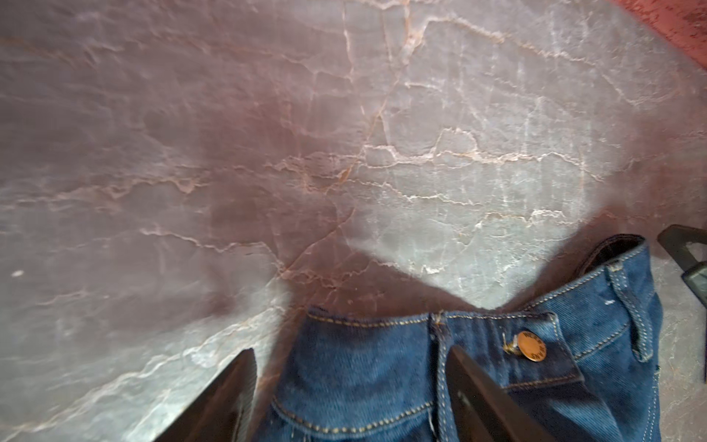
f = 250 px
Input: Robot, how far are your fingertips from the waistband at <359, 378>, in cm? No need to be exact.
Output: 1 centimetre.
